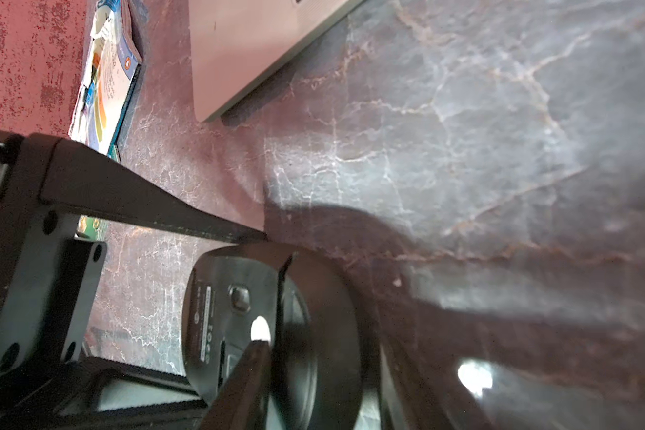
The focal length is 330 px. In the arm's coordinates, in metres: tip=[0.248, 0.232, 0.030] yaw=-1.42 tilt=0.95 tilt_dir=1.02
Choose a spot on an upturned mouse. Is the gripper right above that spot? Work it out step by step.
Upturned mouse: at (313, 306)
Where the gripper would land: (322, 358)
Offset right in the picture ≈ 0.003 m
Offset up in the picture ≈ 0.016 m
Picture right, in the arm's axes = (cos(yaw), sin(yaw)) = (cos(-1.42), sin(-1.42)) = (0.150, -0.989)
Picture up, in the arm's axes = (-sin(yaw), cos(yaw)) = (0.989, 0.150)
Move = offset right × picture right + offset up × picture up = 0.003 × (0.150, -0.989) + 0.016 × (0.989, 0.150) = (0.016, -0.001) m
New position = tip + move = (0.248, 0.232) + (0.016, -0.001) = (0.264, 0.231) m
Length of the move = √(0.016² + (-0.001)²) = 0.016 m
Lined up (within 0.02 m)? 0.016 < 0.02, so yes
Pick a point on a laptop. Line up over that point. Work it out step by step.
Laptop: at (242, 11)
Where the gripper would land: (322, 358)
Offset right in the picture ≈ -0.067 m
Offset up in the picture ≈ 0.129 m
Picture right, in the arm's axes = (cos(yaw), sin(yaw)) = (cos(-1.42), sin(-1.42)) = (0.150, -0.989)
Picture up, in the arm's axes = (-sin(yaw), cos(yaw)) = (0.989, 0.150)
Move = offset right × picture right + offset up × picture up = -0.067 × (0.150, -0.989) + 0.129 × (0.989, 0.150) = (0.118, 0.086) m
New position = tip + move = (0.248, 0.232) + (0.118, 0.086) = (0.366, 0.318) m
Length of the move = √(0.118² + 0.086²) = 0.146 m
Lined up to begin with (within 0.02 m)? 0.146 ≥ 0.02, so no
